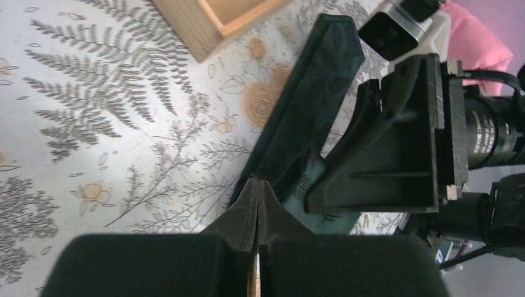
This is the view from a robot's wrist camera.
Is the wooden tray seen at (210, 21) still farther away than 2 in along the line the tool tip is pointing? (yes/no)
Yes.
Which side would I find the wooden tray on relative to my fingers, left or right?
Left.
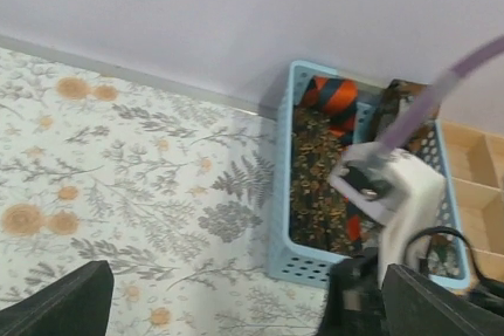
Is the blue basket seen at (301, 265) still farther away than 17 in along the line the tool tip is pointing? (yes/no)
No.
Which side would I find the blue basket on relative to my fingers, left or right?
Right.
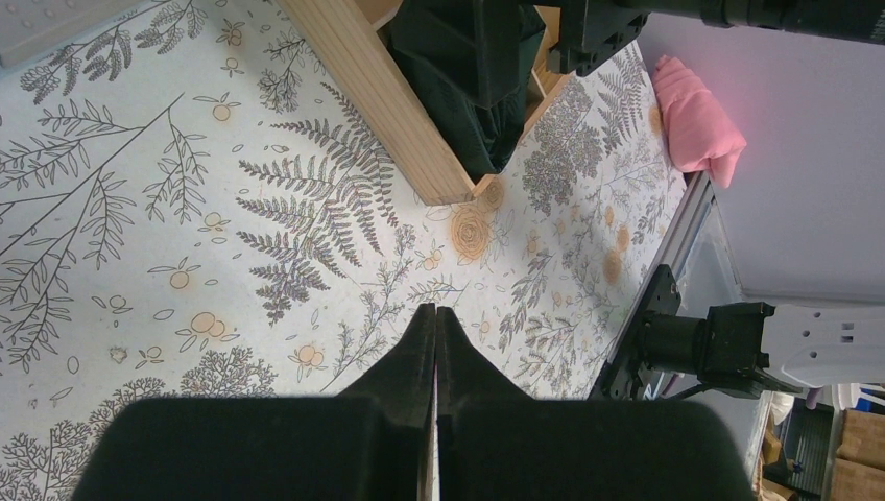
Is the wooden tray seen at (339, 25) still farther away than 3 in along the line the tool tip is pointing? (yes/no)
Yes.
Which side would I find the wooden tray on relative to my fingers, left or right?
Left.
